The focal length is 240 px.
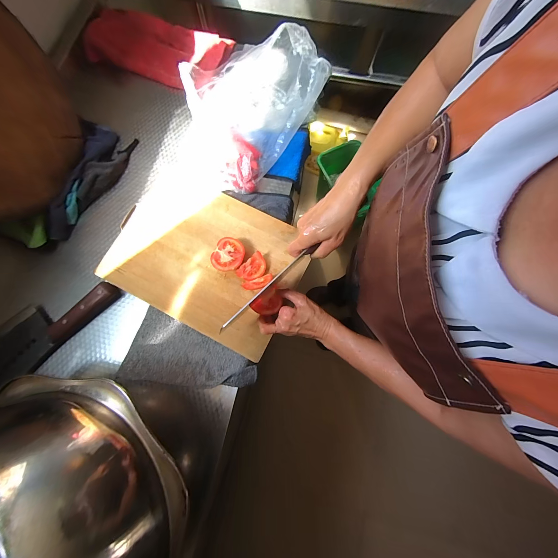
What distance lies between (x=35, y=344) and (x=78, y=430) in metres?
0.215

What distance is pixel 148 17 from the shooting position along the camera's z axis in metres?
0.583

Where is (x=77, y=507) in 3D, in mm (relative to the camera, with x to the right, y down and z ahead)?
(-242, 276, 294)

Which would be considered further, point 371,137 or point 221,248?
point 221,248

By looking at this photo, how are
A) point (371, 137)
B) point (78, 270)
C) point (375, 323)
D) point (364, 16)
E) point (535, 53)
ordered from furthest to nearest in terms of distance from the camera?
point (364, 16)
point (78, 270)
point (371, 137)
point (375, 323)
point (535, 53)

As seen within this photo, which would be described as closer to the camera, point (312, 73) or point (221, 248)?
point (221, 248)

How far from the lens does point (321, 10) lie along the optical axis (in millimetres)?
680

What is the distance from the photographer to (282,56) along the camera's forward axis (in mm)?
514

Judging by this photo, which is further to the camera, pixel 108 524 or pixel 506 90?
pixel 108 524

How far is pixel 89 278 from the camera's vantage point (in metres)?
0.482

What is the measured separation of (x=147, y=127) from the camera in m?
0.557

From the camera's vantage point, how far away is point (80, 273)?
48.6cm

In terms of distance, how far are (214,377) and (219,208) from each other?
326 mm

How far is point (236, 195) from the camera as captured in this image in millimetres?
514

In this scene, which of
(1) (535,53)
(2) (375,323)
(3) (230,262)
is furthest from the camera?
(3) (230,262)

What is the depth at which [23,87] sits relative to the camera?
0.415 metres

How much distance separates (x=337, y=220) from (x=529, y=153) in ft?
0.623

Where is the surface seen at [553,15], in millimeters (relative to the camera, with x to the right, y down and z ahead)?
(151, -145, 134)

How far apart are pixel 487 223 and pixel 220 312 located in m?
0.395

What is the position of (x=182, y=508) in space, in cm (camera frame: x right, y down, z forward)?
(-12.4, 29.4, 31.2)

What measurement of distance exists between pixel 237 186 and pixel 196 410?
0.504 meters

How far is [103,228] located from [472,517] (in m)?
2.038

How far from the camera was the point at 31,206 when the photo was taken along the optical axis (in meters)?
0.458
